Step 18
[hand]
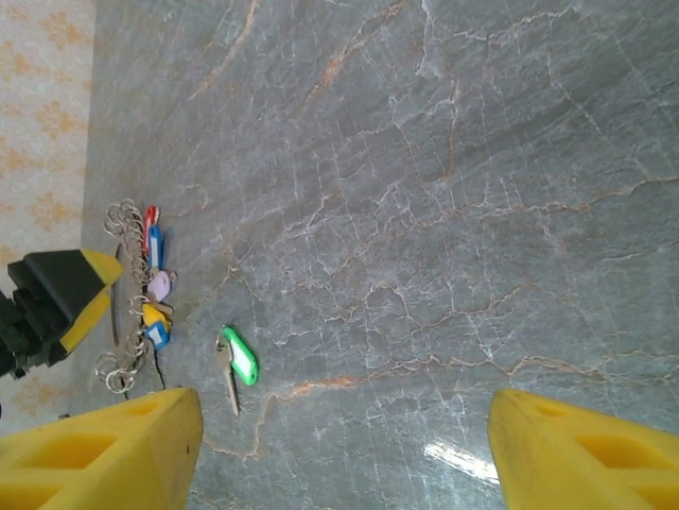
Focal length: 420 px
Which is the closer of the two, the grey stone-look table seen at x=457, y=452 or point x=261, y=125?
It looks like the grey stone-look table seen at x=457, y=452 is nearer.
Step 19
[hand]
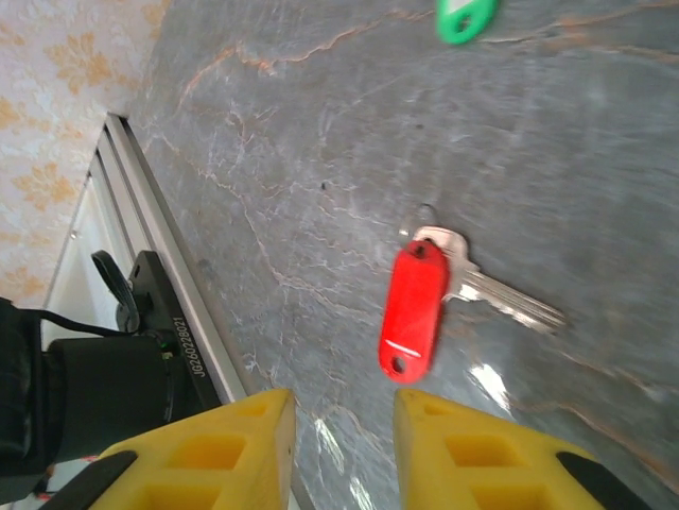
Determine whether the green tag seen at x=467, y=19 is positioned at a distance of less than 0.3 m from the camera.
Yes
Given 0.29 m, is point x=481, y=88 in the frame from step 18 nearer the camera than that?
Yes
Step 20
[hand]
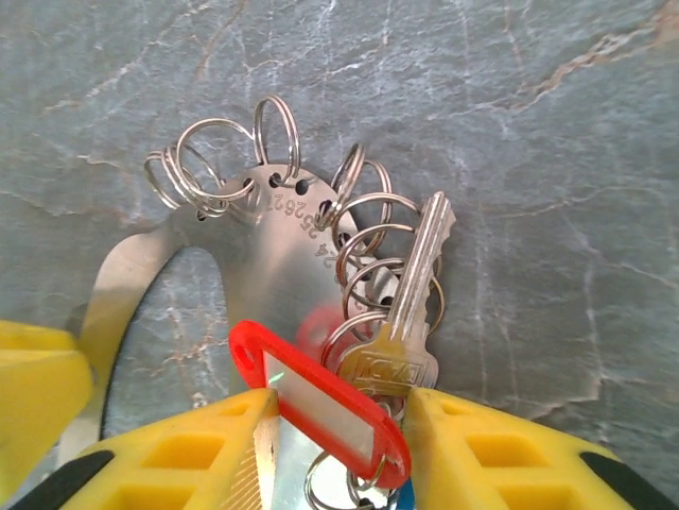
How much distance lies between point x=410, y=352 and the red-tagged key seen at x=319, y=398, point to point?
Roughly 0.021 m.
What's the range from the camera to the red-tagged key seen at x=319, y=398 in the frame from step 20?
It's roughly 0.084 m from the lens.
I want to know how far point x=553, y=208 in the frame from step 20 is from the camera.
The depth is 0.086 m.
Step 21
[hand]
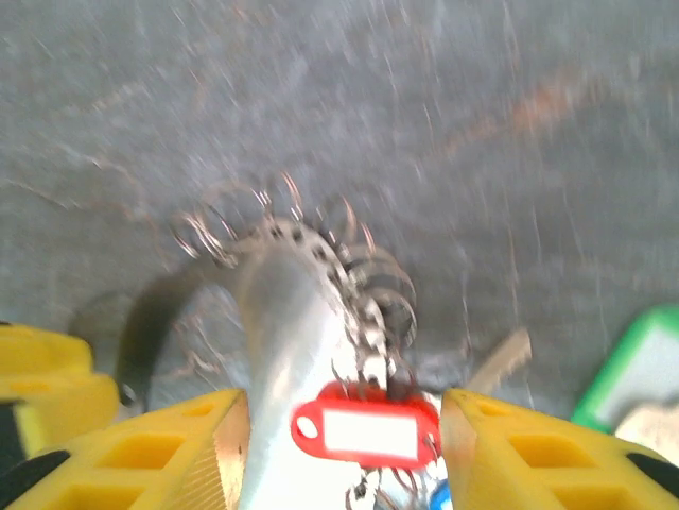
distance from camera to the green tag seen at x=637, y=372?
Estimated at 0.110 m.
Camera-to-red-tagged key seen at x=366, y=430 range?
Approximately 0.131 m.
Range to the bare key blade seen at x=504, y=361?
Around 0.124 m.
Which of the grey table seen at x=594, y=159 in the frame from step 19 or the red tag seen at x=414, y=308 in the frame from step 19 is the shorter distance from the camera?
The closer one is the grey table.
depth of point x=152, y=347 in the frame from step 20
0.135 m.
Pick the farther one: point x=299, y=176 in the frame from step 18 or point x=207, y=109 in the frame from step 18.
My answer is point x=207, y=109 in the frame from step 18.
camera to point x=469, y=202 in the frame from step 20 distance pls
About 0.093 m.
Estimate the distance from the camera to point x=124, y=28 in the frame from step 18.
0.514 m from the camera.
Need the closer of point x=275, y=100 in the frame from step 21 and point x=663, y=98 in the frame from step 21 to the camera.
Point x=663, y=98 in the frame from step 21 is closest.
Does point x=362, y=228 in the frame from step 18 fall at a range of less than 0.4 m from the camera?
Yes
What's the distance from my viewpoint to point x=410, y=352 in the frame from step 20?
It's 0.088 m away.
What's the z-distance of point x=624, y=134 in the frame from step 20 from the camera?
The camera is 0.081 m from point x=624, y=134 in the frame from step 20.
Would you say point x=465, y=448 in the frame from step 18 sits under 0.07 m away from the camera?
No
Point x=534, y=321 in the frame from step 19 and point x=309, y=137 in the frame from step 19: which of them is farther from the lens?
The farther one is point x=309, y=137 in the frame from step 19.
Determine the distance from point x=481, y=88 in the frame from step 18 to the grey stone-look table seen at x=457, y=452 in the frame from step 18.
Approximately 0.145 m.
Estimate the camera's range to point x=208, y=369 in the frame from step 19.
It's about 0.234 m away.
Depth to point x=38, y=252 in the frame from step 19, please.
0.481 m, roughly.
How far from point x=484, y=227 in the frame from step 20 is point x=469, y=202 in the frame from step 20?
Roughly 0.007 m.
